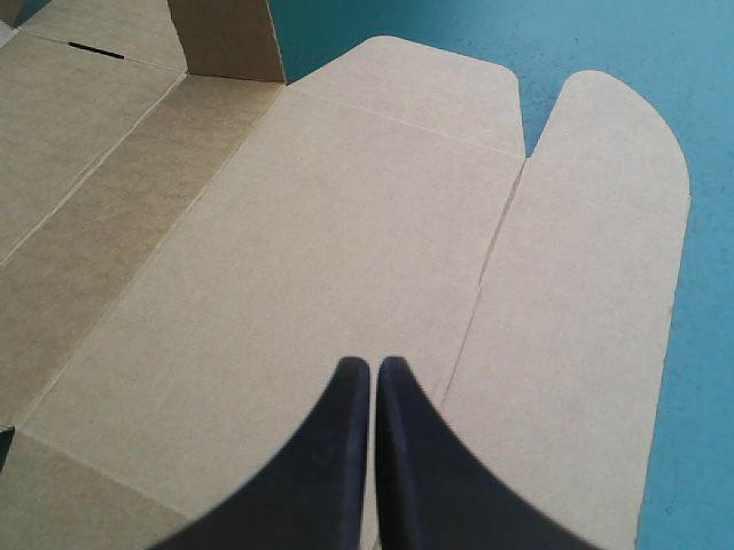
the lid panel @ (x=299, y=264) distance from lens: 340 millimeters
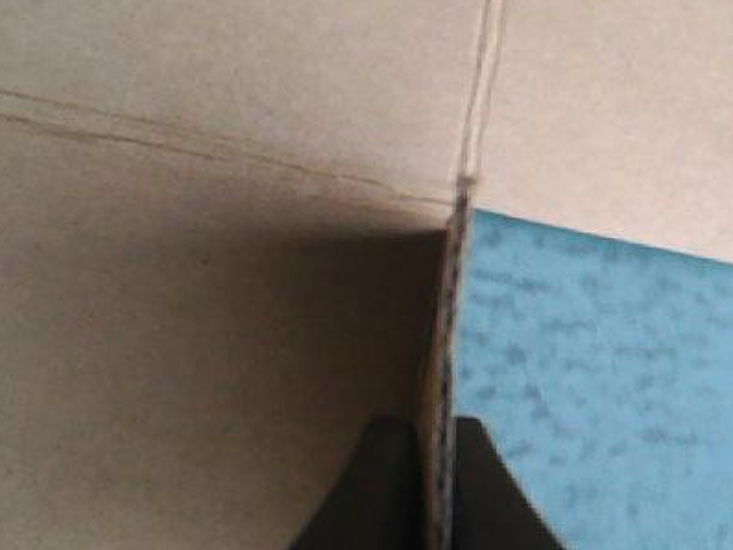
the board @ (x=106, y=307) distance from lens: 171 millimeters
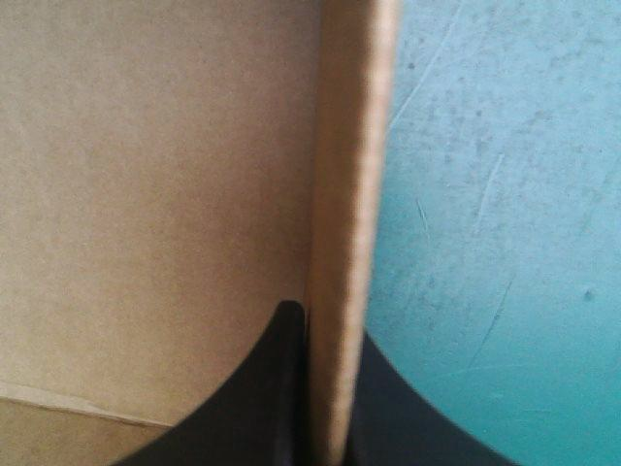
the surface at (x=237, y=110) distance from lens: 177 millimeters
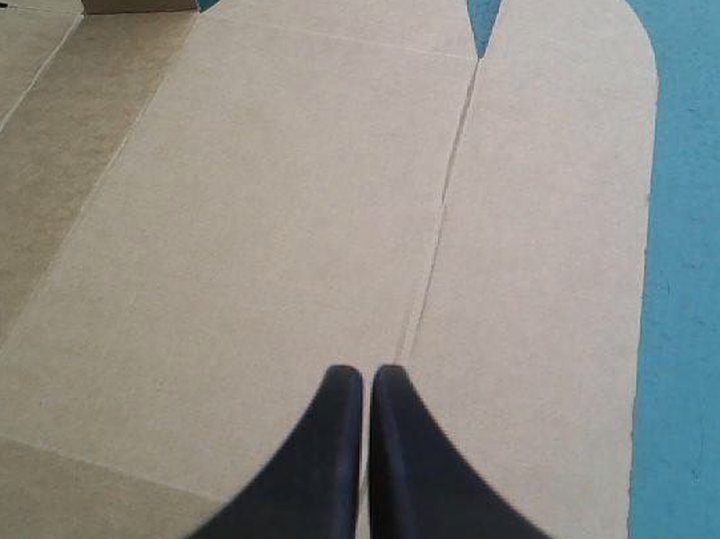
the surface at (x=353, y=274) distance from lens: 325 millimeters
